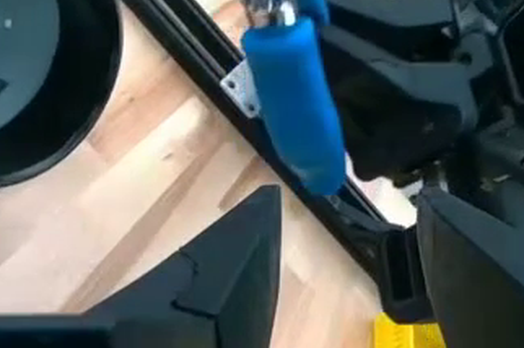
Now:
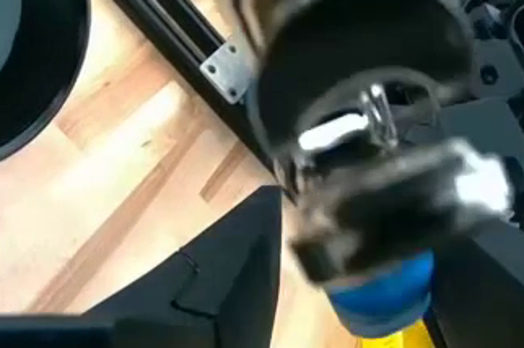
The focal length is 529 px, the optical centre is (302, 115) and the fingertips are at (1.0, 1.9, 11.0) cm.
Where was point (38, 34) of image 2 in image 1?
[73, 58]
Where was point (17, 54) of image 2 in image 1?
[54, 76]
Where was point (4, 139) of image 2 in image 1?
[44, 154]
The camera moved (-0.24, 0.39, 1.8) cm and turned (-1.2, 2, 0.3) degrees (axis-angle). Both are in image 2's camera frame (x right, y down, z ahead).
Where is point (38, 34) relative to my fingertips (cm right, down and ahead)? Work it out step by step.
Match in image 1: (73, 58)
Lens distortion: small
Corrected for the turn = (73, 58) rotated by (1.2, -2, -0.3) degrees = (50, 47)
Shift in y = 47 − 34 = 13 px
Pixels from centre = 47 − 115 = -68 px
Depth = (focal length × move down − pixels from centre × move ahead) ÷ shift = (529 × 0.39 − (-68) × 1.8) ÷ 13 = (206.31 − (-122.4)) ÷ 13 = 328.71 ÷ 13 = 25.3 cm
Right of the camera = (x − centre x) × depth ÷ focal length = (38 − 302) × 25.3 ÷ 529 = -12.6 cm
Down from the camera = (y − centre y) × depth ÷ focal length = (34 − 115) × 25.3 ÷ 529 = -3.9 cm
Offset = (right, down, depth) − fingertips = (-12.6, -3.9, 25.3) − (1.0, 1.9, 11.0) = (-13.6, -5.8, 14.3) cm
Would the fingertips close on that exact spot? no
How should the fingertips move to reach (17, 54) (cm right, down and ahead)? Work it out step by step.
Match in image 1: (54, 76)
Lens distortion: small, but there's too little parallax to triangulate reliably
Depth ≈ 25.4 cm
Right of the camera = (x − centre x) × depth ÷ focal length = (17 − 302) × 25.4 ÷ 529 = -13.7 cm
Down from the camera = (y − centre y) × depth ÷ focal length = (54 − 115) × 25.4 ÷ 529 = -2.9 cm
Offset = (right, down, depth) − fingertips = (-13.7, -2.9, 25.4) − (1.0, 1.9, 11.0) = (-14.7, -4.8, 14.4) cm
Would the fingertips close on that exact spot? no
